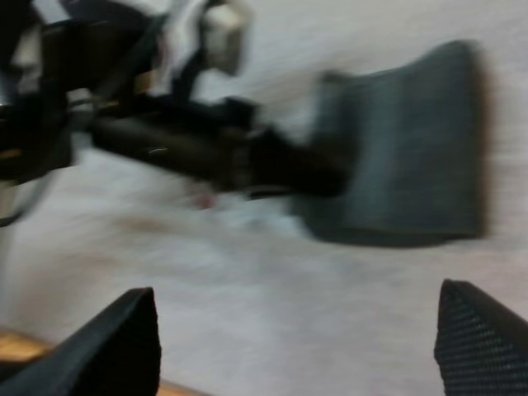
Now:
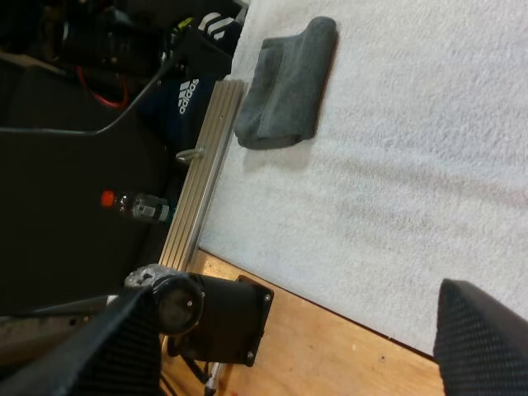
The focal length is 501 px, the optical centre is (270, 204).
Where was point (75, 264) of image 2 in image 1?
out of view
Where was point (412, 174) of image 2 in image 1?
[209, 234]
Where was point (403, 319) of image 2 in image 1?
[206, 379]
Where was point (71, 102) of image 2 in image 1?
out of view
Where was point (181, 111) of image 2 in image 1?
out of view
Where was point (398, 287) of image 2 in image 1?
[200, 346]
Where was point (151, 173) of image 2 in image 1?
out of view
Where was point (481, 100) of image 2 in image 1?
hidden
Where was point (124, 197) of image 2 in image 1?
out of view
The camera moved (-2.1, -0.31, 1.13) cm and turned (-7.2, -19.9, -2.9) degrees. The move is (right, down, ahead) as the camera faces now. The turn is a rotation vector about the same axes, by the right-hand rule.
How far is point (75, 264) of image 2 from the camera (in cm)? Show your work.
Match in image 1: out of view, so can't triangulate
Depth ≈ 138.8 cm
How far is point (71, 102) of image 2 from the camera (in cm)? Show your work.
Match in image 1: out of view, so can't triangulate
Depth ≈ 131.5 cm
